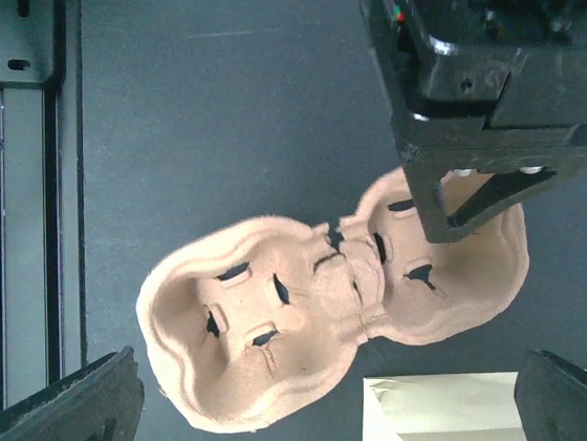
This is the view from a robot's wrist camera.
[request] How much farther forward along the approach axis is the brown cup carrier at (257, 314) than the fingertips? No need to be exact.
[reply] That'd be 13 centimeters.
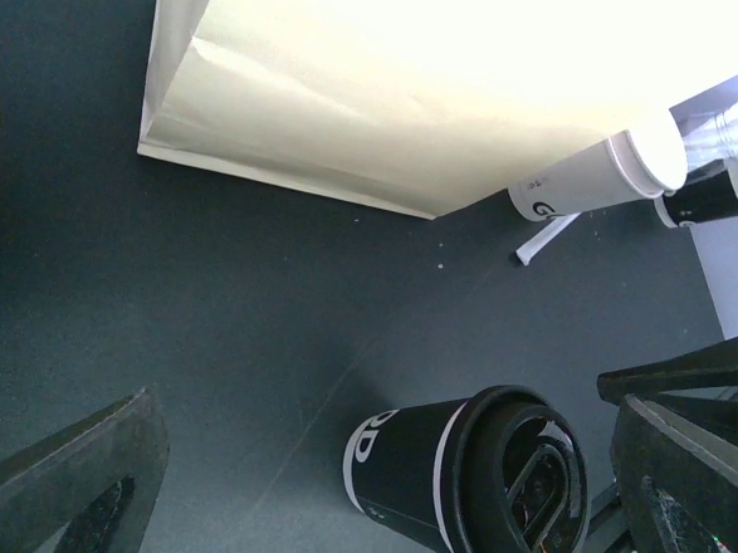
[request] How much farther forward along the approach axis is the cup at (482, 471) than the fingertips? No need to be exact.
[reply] That'd be 7 centimeters.
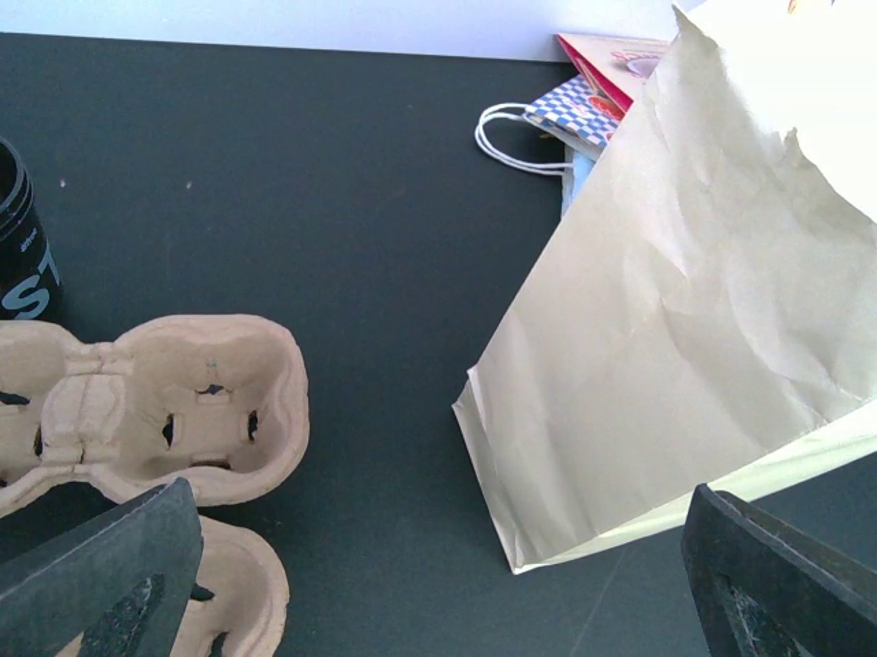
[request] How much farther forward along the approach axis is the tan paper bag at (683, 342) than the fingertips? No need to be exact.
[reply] That'd be 7 centimeters.
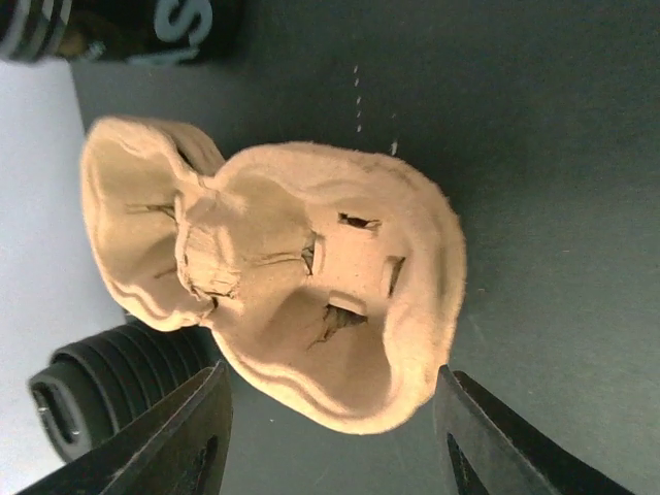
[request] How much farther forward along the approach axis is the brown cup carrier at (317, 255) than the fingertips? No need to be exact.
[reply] That'd be 10 centimeters.
